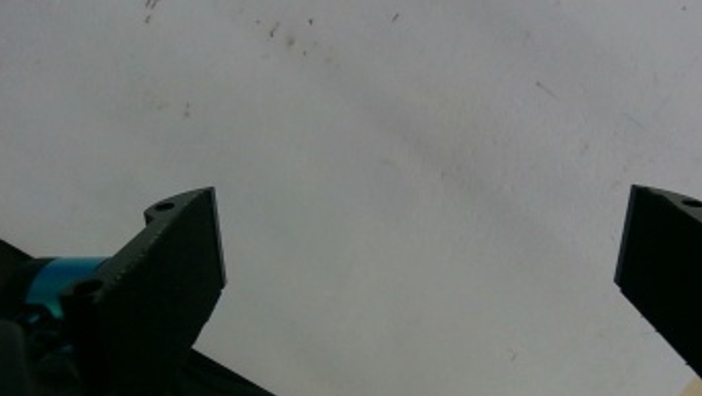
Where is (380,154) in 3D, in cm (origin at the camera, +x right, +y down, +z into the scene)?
(1.7, -2.4, 24.6)

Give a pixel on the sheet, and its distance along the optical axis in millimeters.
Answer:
(399, 138), 243 millimeters

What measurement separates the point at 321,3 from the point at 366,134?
7.3 centimetres

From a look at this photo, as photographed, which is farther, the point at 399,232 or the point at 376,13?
the point at 399,232

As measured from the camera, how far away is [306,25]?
9.20 inches

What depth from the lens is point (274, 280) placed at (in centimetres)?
26.4

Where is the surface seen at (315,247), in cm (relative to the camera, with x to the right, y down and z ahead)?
(-2.0, 2.8, 25.8)

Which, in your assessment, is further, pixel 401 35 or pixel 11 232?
pixel 11 232

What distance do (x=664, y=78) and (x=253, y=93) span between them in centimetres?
22.3

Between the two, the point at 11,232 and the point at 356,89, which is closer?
the point at 356,89

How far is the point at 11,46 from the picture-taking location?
24.3cm

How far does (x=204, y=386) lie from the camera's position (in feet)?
0.918

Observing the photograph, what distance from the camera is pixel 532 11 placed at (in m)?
0.227

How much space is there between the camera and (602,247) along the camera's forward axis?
251mm

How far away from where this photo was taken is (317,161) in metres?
0.248

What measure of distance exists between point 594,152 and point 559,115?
2.9 cm

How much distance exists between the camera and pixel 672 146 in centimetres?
23.8

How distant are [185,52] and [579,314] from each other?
0.269 metres
